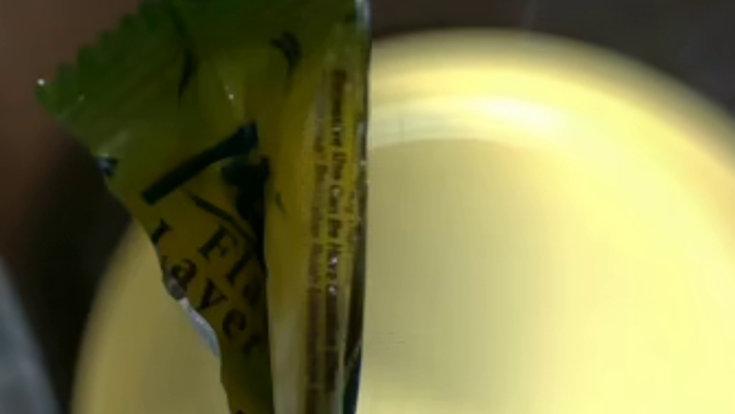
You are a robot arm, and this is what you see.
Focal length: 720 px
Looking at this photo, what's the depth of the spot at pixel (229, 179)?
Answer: 0.081 m
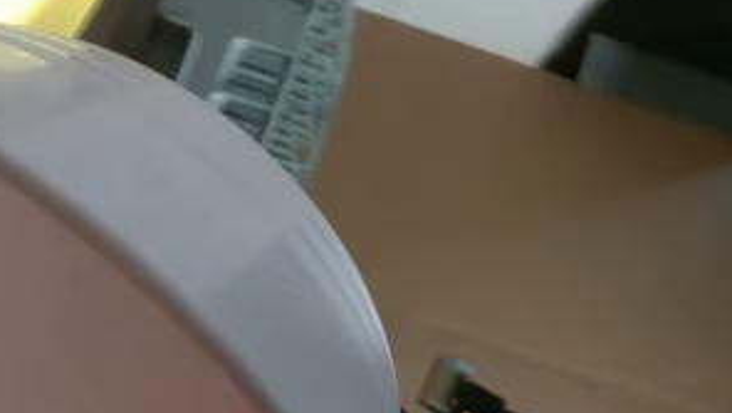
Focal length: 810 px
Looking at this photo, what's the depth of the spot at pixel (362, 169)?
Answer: 1.189 m
